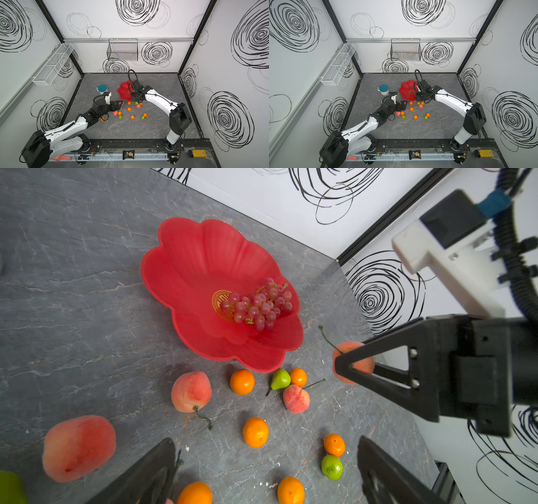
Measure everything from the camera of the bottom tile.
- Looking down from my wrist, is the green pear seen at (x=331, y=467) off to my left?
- no
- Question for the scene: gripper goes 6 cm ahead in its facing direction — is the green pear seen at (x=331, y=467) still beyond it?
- yes
